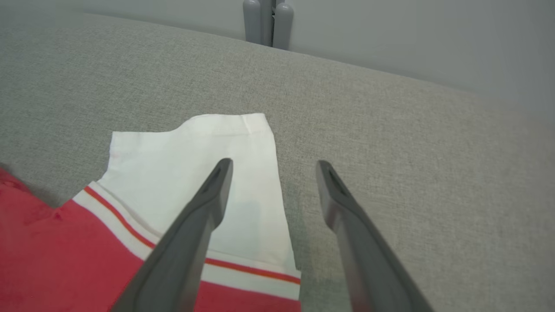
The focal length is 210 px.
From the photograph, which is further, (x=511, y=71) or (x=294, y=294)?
(x=511, y=71)

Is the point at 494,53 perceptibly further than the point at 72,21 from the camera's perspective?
Yes

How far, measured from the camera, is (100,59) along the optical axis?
0.207 metres

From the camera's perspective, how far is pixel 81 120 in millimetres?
174

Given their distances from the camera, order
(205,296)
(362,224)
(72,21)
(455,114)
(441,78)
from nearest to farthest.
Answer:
(362,224), (205,296), (455,114), (72,21), (441,78)

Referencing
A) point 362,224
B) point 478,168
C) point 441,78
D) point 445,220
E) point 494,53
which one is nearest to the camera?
point 362,224

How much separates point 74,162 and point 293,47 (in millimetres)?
498

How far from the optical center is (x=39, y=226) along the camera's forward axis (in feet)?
0.433

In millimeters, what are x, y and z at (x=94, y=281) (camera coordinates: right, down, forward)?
(-110, 78, 123)

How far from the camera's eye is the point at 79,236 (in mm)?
133

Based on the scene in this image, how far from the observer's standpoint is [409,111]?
0.208 m

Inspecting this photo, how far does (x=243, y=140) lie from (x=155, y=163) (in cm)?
6.8

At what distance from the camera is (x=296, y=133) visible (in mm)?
184

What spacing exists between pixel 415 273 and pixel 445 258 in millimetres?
28

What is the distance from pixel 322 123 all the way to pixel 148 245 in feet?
0.529

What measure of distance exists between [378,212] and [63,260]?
8.46 inches

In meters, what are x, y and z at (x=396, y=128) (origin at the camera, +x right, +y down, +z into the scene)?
(0.111, -0.022, 0.196)

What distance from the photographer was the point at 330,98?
0.676 ft

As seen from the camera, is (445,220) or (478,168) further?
(478,168)

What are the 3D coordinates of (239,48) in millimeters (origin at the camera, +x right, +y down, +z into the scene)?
(-40, -114, 231)

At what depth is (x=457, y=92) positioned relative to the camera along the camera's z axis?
0.757 feet

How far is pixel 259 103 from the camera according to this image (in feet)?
0.640

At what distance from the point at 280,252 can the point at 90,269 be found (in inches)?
4.69
